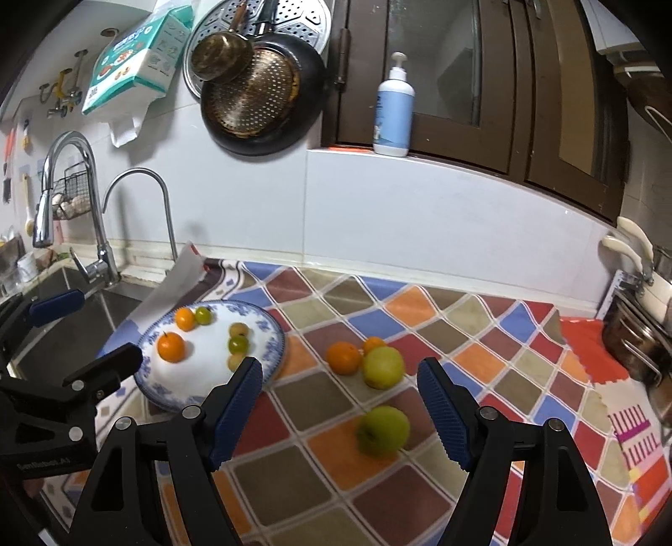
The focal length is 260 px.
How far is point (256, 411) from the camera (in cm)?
24.4
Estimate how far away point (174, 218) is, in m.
0.463
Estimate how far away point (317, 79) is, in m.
0.294
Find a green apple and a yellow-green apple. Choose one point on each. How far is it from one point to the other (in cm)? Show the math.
Green apple: at (384, 431), depth ≈ 19.9 cm
Yellow-green apple: at (384, 366), depth ≈ 27.1 cm
Gap in the image plane ≈ 4.0 cm
Depth gap = 27.1 − 19.9 = 7.2 cm
Distance = √(gap in the image plane² + depth gap²) = √(4.0² + 7.2²) = 8.2 cm
